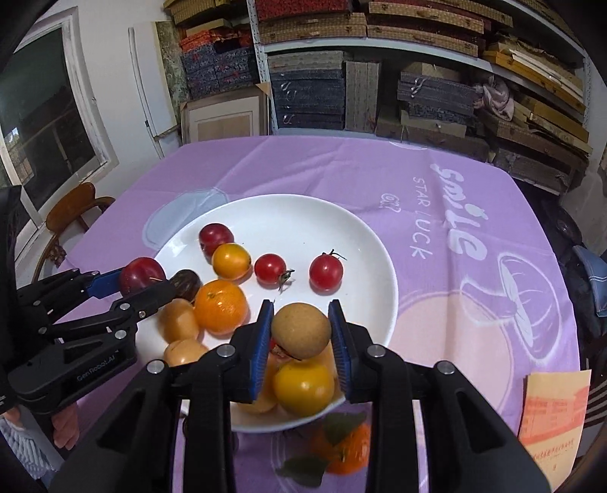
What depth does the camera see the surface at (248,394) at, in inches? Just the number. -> 2.4
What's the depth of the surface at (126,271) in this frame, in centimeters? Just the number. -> 14.0
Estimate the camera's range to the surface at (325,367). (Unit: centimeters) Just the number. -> 12.6
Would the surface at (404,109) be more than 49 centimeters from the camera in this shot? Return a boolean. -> true
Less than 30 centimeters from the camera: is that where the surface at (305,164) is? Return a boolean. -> false
